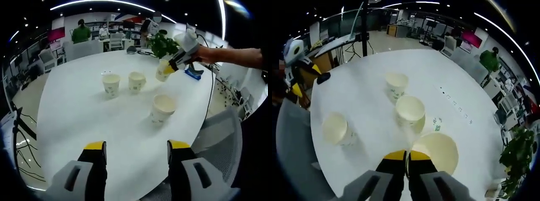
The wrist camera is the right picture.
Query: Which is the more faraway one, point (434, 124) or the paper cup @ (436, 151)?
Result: point (434, 124)
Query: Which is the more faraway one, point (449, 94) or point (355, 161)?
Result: point (449, 94)
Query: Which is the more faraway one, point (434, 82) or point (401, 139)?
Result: point (434, 82)
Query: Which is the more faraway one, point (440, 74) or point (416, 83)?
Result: point (440, 74)
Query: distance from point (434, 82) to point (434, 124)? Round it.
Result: 29 centimeters
